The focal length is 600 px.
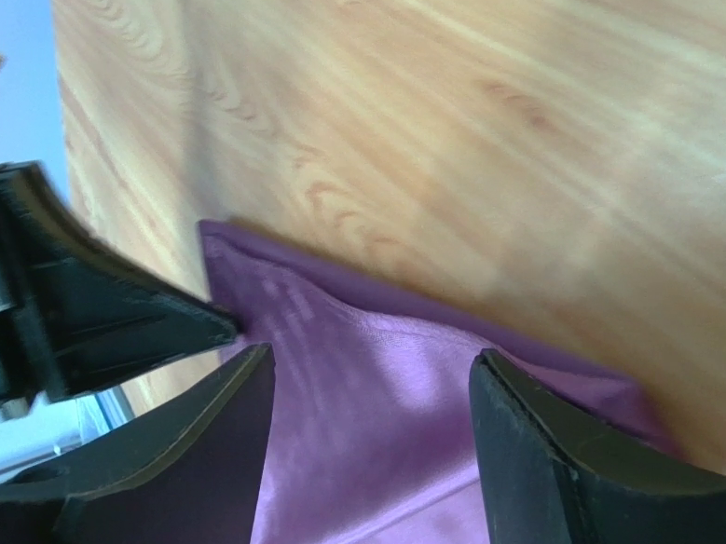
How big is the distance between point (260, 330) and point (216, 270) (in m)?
0.042

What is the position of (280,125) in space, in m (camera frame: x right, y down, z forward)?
(-0.033, -0.059, 0.243)

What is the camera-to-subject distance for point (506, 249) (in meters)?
0.162

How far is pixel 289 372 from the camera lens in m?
0.277

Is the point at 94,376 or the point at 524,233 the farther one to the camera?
the point at 94,376

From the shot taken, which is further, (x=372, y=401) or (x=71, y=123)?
(x=71, y=123)

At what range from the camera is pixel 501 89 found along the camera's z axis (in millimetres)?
152

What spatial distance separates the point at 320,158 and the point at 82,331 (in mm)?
140

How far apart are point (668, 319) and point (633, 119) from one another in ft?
0.143

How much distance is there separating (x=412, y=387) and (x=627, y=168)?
4.29 inches

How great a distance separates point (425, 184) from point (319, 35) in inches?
2.78

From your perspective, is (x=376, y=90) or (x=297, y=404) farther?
(x=297, y=404)

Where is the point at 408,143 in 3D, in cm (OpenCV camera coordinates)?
(1.4, -3.9, 18.5)

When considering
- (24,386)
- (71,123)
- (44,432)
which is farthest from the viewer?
(44,432)

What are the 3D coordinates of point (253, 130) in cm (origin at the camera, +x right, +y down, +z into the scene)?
(-4.8, -6.1, 26.3)

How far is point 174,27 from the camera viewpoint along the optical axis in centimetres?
30.8

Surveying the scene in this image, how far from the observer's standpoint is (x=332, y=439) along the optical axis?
262 mm

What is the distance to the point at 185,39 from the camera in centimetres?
29.8

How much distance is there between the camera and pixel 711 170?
0.115 m

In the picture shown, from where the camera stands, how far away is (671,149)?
12.1 cm

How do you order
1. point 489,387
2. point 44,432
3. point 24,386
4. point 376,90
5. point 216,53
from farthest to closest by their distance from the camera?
point 44,432, point 216,53, point 24,386, point 376,90, point 489,387

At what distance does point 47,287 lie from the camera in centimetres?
26.0
